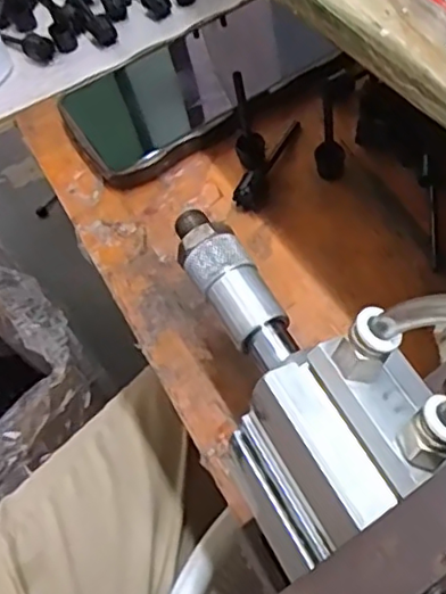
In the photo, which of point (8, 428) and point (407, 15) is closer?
point (407, 15)

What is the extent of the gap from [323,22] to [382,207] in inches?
5.11

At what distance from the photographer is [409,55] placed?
0.630 feet

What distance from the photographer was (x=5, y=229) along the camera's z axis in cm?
126.1

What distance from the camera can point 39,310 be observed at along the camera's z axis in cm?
64.7

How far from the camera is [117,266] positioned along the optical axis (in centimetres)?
34.6

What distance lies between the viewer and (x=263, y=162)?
13.62 inches

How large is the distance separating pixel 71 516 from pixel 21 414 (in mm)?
183

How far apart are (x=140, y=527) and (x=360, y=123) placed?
280 mm

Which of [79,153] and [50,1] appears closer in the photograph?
[79,153]

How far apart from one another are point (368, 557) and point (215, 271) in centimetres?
11.5

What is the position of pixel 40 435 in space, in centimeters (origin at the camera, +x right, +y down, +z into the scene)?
(-15.4, 11.6, 60.8)

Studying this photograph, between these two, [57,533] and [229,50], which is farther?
[229,50]

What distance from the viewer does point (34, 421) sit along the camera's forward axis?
59.4cm

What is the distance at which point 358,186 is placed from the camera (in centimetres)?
34.2

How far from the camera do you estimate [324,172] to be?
345mm

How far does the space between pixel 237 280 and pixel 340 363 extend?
2.36 inches

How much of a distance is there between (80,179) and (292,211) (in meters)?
0.121

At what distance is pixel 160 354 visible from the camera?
1.048 feet

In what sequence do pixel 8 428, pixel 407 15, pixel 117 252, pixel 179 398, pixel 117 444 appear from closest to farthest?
pixel 407 15 < pixel 179 398 < pixel 117 252 < pixel 117 444 < pixel 8 428

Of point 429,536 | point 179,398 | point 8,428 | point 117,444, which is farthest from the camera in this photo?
point 8,428

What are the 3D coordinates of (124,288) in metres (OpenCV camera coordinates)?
(-0.048, -0.005, 0.340)

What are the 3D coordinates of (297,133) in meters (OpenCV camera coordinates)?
(0.041, -0.091, 0.365)
